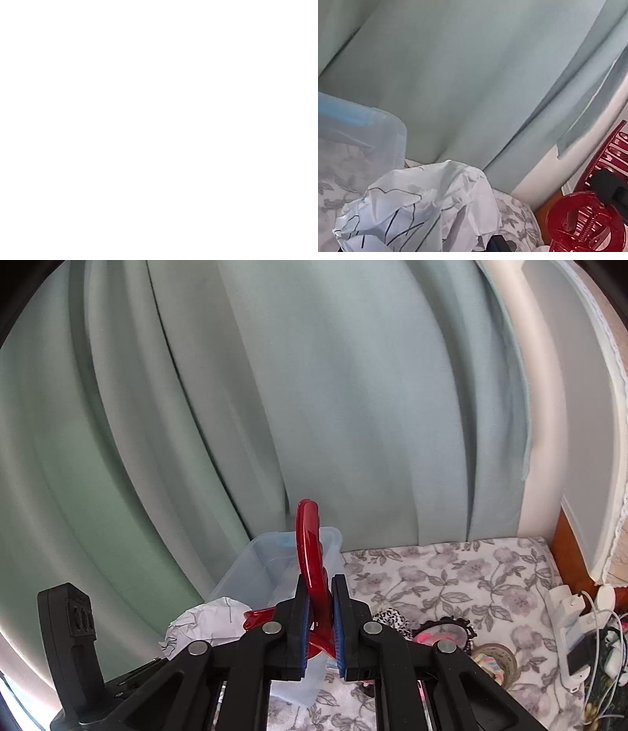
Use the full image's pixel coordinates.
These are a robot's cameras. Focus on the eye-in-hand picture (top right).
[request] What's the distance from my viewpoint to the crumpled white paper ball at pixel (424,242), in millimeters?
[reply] about 81 millimeters
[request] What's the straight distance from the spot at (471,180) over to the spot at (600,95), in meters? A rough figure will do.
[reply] about 0.47 meters
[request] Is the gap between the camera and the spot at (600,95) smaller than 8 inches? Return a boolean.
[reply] false
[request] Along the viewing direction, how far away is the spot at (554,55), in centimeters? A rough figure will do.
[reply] about 42 centimeters
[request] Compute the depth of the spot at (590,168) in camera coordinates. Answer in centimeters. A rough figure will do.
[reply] about 15 centimeters
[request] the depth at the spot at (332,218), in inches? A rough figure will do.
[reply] about 13 inches
